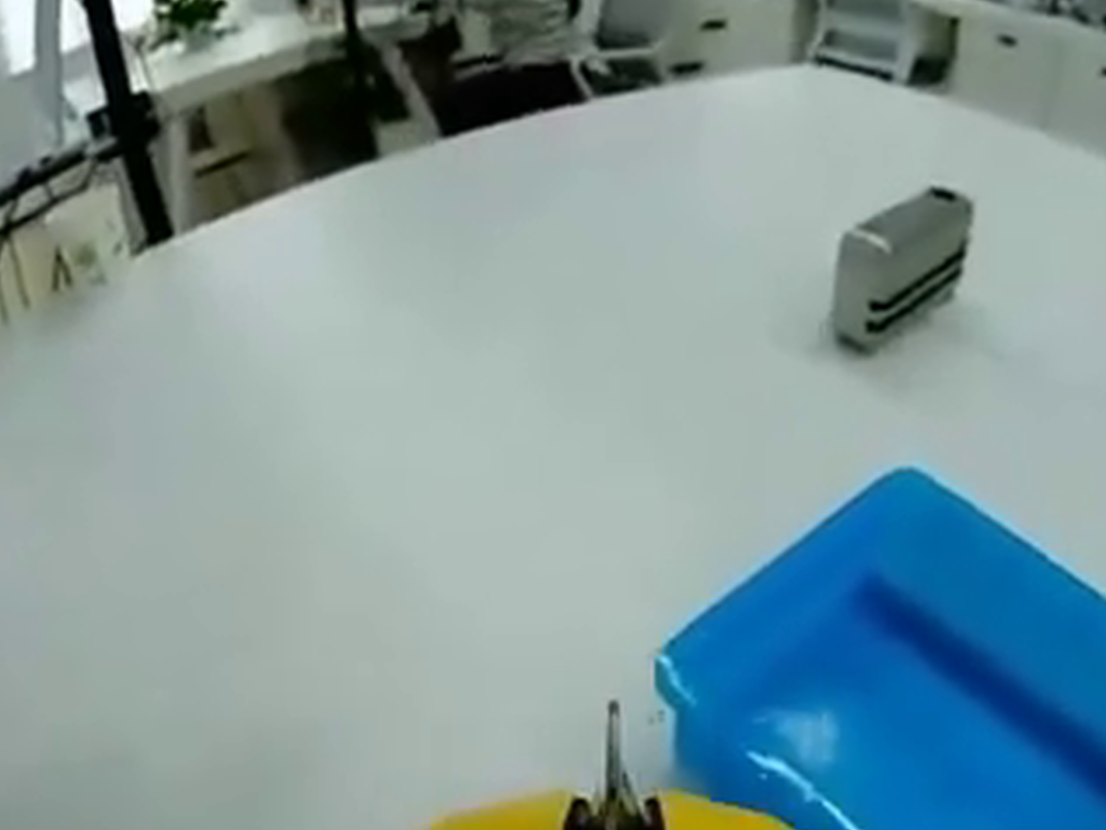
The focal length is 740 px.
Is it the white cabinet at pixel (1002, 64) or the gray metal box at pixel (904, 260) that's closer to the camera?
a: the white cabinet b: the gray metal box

b: the gray metal box

